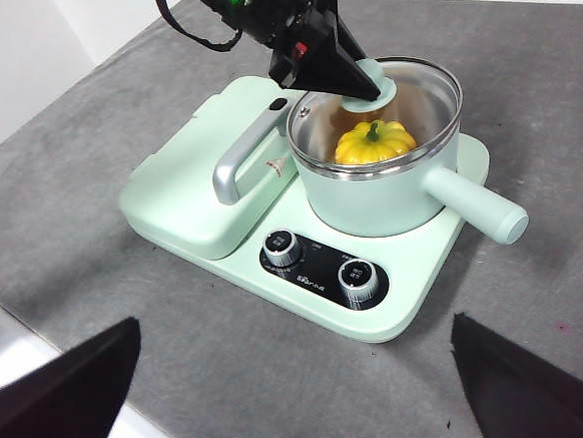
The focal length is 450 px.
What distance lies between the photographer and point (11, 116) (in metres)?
1.439

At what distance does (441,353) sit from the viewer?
399 millimetres

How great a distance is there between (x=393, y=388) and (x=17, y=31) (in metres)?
1.515

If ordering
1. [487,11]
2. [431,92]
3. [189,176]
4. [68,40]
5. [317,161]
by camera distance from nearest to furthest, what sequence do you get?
[317,161] → [431,92] → [189,176] → [487,11] → [68,40]

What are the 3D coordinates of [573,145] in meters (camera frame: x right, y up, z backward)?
(0.315, 0.082, -0.506)

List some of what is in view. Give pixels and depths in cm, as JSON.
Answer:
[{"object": "glossy yellow ribbed pumpkin", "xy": [374, 143], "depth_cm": 43.6}]

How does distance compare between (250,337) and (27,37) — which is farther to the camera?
(27,37)

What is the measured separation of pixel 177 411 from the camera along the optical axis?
426 mm

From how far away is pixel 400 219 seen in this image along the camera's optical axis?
40.6 cm

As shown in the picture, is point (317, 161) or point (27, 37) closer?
point (317, 161)

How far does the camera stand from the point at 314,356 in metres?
0.427

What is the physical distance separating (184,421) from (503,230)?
32.2 centimetres

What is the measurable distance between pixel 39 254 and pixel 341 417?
462 mm

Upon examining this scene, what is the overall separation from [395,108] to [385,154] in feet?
0.163

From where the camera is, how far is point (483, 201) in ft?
1.122

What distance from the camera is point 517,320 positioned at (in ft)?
1.315

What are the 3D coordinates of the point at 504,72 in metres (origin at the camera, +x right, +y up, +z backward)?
(0.288, 0.198, -0.614)

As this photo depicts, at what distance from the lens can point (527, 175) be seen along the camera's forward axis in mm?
496
